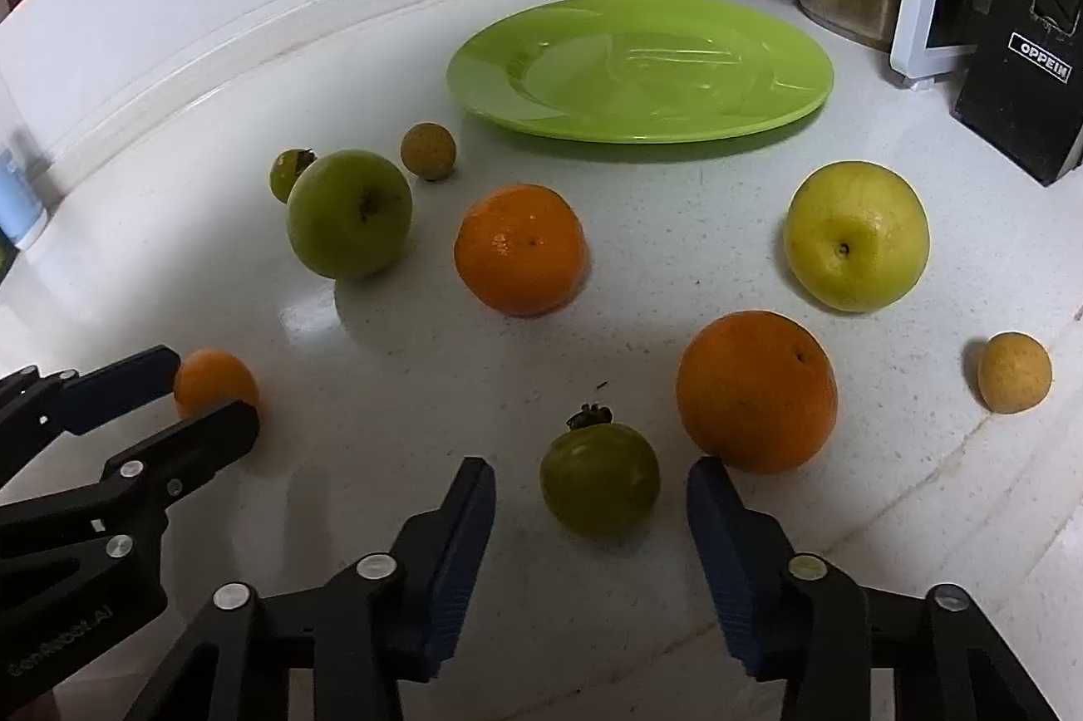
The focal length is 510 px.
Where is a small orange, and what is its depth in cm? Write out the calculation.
Pixel: (521, 252)
Endpoints: (486, 197), (557, 307)
Size in the image = √((557 - 486)² + (307 - 197)²) = 131 px
True size ≈ 4.1 cm
Depth = focal length × true size / size in the image = 510 × 4.1 / 131 = 16.0 cm
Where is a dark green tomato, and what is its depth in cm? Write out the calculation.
Pixel: (599, 473)
Endpoints: (552, 511), (650, 446)
Size in the image = √((650 - 552)² + (511 - 446)²) = 118 px
True size ≈ 2.7 cm
Depth = focal length × true size / size in the image = 510 × 2.7 / 118 = 11.7 cm
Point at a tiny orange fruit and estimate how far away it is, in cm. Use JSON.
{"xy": [211, 376], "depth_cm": 13.3}
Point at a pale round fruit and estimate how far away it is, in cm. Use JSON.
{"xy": [1015, 373], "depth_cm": 11.8}
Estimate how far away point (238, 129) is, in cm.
30.6
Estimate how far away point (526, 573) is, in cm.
12.0
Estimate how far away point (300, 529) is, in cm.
12.8
